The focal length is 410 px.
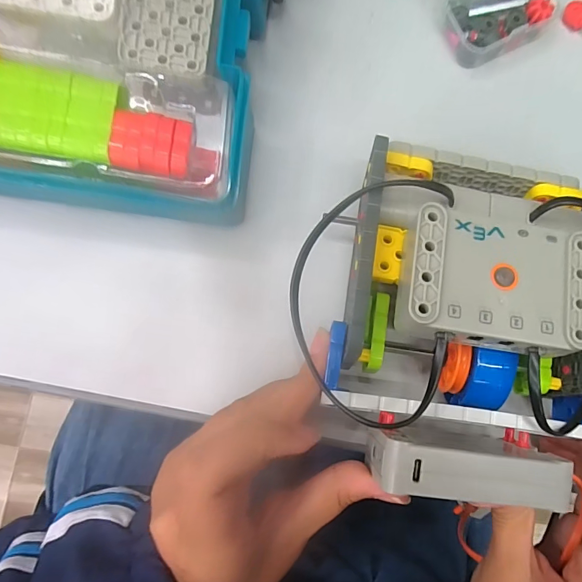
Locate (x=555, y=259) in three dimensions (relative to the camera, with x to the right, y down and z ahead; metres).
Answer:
(0.108, -0.012, 0.153)

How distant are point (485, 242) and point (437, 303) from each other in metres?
0.035

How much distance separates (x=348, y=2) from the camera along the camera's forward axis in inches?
10.10

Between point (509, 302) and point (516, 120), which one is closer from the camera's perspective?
point (509, 302)

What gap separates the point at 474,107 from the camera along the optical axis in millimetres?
245

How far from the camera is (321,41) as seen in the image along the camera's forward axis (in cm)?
25.4

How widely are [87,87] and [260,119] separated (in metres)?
0.081

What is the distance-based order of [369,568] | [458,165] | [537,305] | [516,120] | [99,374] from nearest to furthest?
[537,305]
[458,165]
[516,120]
[99,374]
[369,568]

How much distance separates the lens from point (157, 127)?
0.196 metres

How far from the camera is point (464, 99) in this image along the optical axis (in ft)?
0.804

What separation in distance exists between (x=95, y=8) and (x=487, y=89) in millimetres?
202

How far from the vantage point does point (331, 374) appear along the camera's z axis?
16.9 centimetres

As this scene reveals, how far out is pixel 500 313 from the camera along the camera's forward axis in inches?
5.78

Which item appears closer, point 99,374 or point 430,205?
point 430,205

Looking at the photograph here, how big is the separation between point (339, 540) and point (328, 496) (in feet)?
0.682

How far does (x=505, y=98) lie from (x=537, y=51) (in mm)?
34

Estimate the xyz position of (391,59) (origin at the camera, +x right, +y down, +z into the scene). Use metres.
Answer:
(0.062, -0.132, 0.250)

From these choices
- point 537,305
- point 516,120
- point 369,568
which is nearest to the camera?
point 537,305

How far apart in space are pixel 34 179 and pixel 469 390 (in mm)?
214

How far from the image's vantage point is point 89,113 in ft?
0.652

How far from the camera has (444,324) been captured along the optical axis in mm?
146

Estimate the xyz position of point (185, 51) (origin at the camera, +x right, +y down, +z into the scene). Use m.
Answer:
(-0.043, -0.104, 0.208)

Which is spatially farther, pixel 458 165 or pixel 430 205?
pixel 458 165
